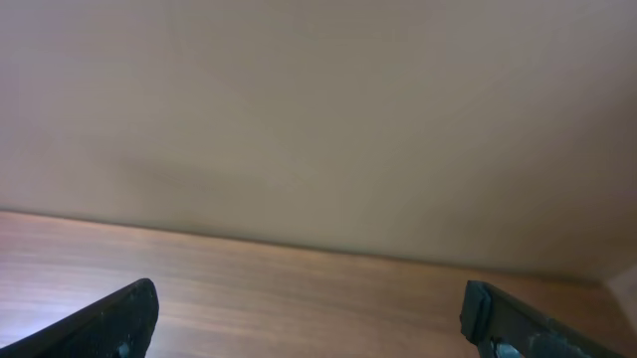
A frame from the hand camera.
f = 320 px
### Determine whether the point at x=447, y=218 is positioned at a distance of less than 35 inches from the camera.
Yep.

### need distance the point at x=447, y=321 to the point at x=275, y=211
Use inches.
14.3

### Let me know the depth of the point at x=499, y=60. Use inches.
13.8

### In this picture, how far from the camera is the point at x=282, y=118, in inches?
17.5

